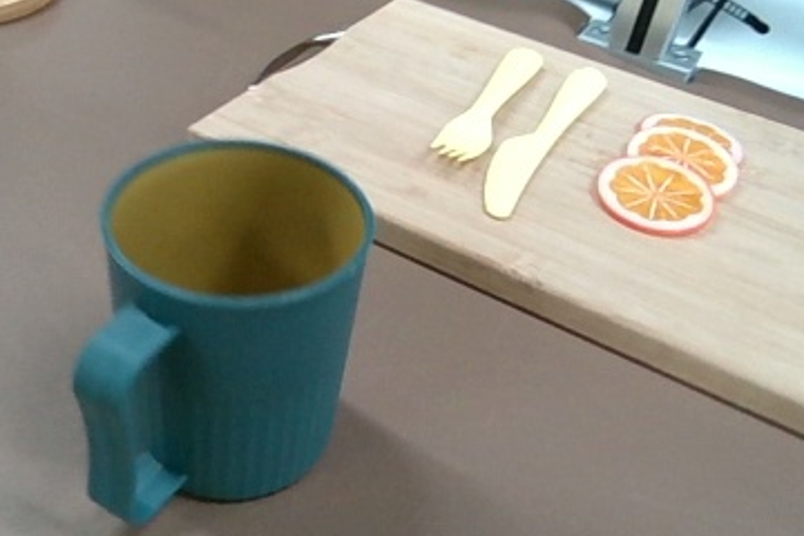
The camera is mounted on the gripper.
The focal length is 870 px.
> For someone looking through this camera's viewfinder, is the cutting board located at [753, 309] on their left or right? Format: JSON
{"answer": "right"}
> Suppose the photo fades out column by column, beginning on the left. Is the cutting board located at [753, 309] gone before the middle of the picture? Format: JSON
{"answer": "no"}
